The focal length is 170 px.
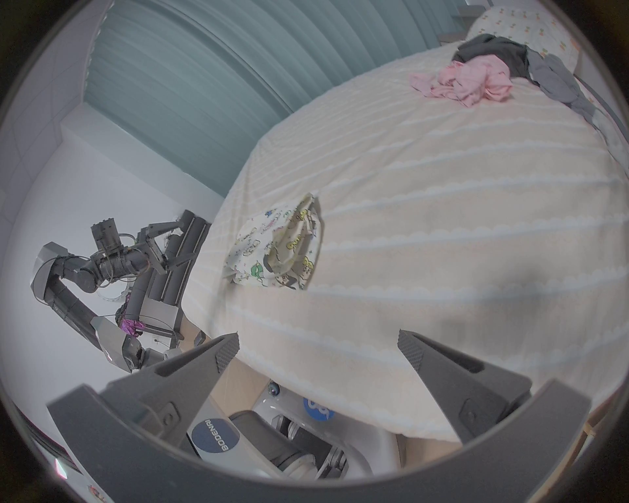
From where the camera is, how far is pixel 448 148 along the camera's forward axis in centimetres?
22.3

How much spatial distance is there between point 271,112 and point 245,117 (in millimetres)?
260

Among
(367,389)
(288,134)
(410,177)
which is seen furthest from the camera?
(288,134)

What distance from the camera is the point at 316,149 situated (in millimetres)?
513

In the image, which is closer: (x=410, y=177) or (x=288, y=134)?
(x=410, y=177)

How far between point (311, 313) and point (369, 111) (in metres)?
0.61

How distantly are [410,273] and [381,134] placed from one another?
34.9cm

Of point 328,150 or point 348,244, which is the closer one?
point 348,244

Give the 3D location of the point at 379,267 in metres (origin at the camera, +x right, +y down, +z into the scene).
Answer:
(0.092, 0.022, 0.230)

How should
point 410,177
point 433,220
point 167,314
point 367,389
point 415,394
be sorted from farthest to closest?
point 167,314
point 410,177
point 433,220
point 367,389
point 415,394

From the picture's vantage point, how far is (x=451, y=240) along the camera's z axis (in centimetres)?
18.0

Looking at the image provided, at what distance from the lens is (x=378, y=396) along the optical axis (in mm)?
158

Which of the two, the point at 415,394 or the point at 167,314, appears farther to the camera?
the point at 167,314

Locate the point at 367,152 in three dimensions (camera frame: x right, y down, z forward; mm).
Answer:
(122, -230, 348)

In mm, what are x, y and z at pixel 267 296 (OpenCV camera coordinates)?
(-99, 93, 344)

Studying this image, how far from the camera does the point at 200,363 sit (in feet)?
0.18

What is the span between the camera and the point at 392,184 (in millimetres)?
271

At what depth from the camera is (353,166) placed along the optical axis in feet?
1.17

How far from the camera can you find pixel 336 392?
0.617ft

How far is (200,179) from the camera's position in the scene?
195.2 centimetres

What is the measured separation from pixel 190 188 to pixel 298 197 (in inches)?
90.06

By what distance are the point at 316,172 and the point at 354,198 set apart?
0.617 ft

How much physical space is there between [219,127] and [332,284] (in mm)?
1931
